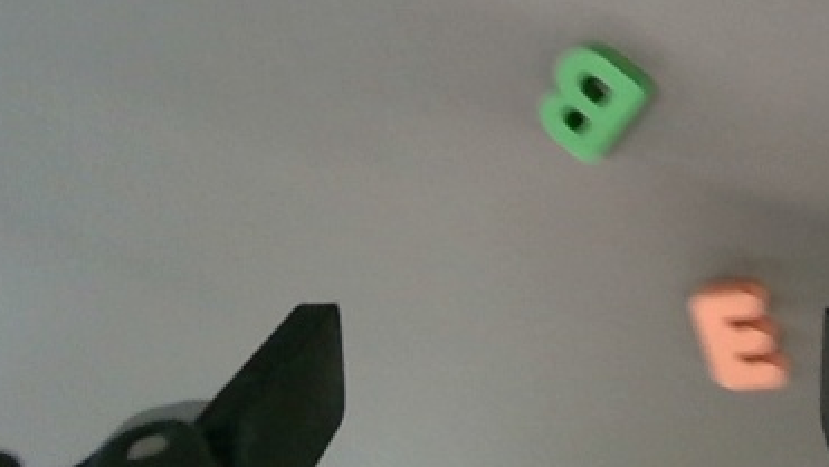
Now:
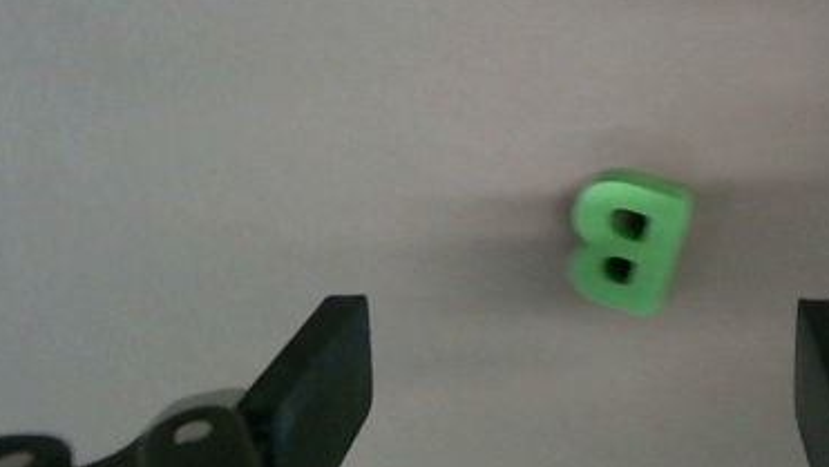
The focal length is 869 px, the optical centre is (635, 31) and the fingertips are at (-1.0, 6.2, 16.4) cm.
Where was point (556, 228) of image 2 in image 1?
[540, 67]
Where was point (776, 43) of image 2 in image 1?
out of view
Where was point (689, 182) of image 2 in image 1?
[655, 77]
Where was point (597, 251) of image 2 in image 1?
[564, 99]
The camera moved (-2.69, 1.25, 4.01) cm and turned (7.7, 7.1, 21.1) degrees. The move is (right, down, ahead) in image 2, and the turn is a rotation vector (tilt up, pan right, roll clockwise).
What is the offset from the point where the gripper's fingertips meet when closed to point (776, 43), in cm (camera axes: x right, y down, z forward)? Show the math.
Same point in image 1: out of view, so can't triangulate
Depth by eye ≈ 19.6 cm
Right of the camera = (x − centre x) × depth / focal length = (776 − 635) × 19.6 / 869 = 3.2 cm
Down from the camera = (y − centre y) × depth / focal length = (43 − 31) × 19.6 / 869 = 0.3 cm
From the fingertips = (right, down, depth) − fingertips = (3.2, 0.3, 19.6) − (-1.0, 6.2, 16.4) = (4.2, -5.9, 3.2) cm
If I closed now, would that point be between the fingertips? no
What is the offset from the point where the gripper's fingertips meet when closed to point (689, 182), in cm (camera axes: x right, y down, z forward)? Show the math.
Same point in image 1: (655, 77)
Lens distortion: small
Without the rotation = (655, 77) rotated by (-7.7, -7.1, -21.1) degrees = (586, 203)
Parallax in x = 586 − 689 = -103 px
Pixels from centre = 586 − 635 = -49 px
Depth = (focal length × move right − pixels from centre × move ahead) / parallax = (869 × (-2.69) − (-49) × 4.01) / (-103) = (-2337.61 − (-196.49)) / (-103) = -2141.12 / (-103) = 20.8 cm
Right of the camera = (x − centre x) × depth / focal length = (689 − 635) × 20.8 / 869 = 1.3 cm
Down from the camera = (y − centre y) × depth / focal length = (182 − 31) × 20.8 / 869 = 3.6 cm
From the fingertips = (right, down, depth) − fingertips = (1.3, 3.6, 20.8) − (-1.0, 6.2, 16.4) = (2.3, -2.6, 4.4) cm
If I closed now, would that point be between the fingertips? no
